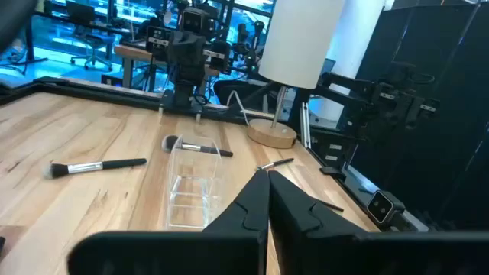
sideways move needed to align with the dark-handled brush @ (56, 170)?
291 millimeters to the left.
Compute the lateral displacement of the silver ferrule @ (75, 168) from the center of the fingertips.
277 millimeters to the left.
If the hand keeps moving straight where it points, how far until the fingertips are level with the dark-handled brush @ (56, 170)?
About 227 millimeters.
